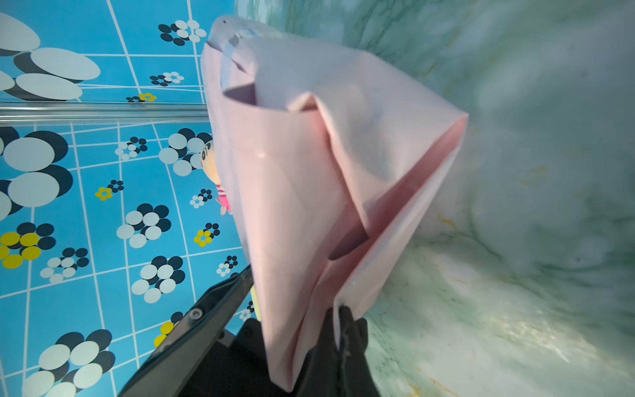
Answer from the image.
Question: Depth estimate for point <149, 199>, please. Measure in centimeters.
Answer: Looks like 61.5 centimeters.

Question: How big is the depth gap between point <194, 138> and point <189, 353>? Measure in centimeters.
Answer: 57.8 centimeters.

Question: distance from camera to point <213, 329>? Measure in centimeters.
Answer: Looks like 10.3 centimeters.

